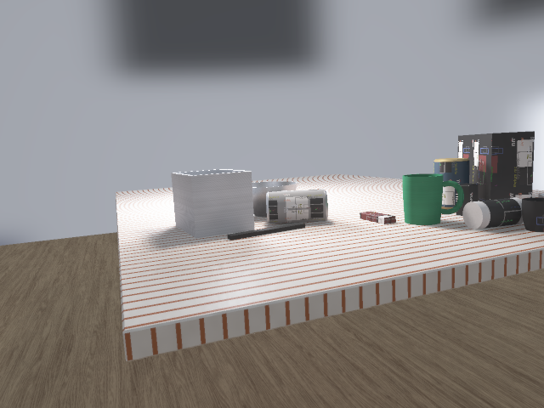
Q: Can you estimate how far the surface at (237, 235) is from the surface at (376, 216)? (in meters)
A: 0.28
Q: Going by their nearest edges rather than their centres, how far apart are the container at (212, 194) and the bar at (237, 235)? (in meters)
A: 0.04
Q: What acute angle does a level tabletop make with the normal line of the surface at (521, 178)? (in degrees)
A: 0
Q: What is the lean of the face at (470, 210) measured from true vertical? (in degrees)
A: 0
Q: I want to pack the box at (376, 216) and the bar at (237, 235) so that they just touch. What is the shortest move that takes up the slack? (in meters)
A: 0.13
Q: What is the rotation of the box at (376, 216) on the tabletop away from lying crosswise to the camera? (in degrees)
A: 66
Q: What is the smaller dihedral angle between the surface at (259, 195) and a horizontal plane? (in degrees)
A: 67
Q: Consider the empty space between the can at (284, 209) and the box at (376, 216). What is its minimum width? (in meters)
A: 0.07
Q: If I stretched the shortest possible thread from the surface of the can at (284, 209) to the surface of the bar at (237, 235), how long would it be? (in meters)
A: 0.02
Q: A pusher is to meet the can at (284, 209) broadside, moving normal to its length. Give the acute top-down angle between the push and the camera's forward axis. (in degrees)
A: 2
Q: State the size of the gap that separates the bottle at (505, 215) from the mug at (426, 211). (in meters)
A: 0.02
